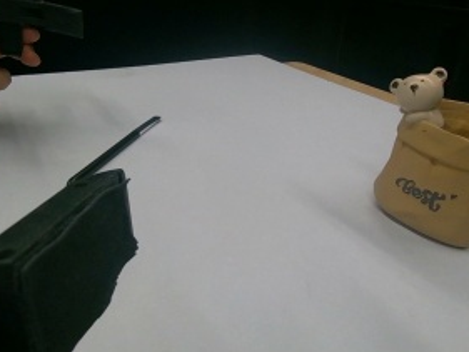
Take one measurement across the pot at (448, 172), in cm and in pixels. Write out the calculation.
True size: about 9.8 cm
Edges: (400, 222), (466, 104)
Size in the image = sqrt((466 - 400)^2 + (222 - 104)^2) = 135 px
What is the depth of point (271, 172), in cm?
31.4
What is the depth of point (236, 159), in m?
0.331
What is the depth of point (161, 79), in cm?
53.4
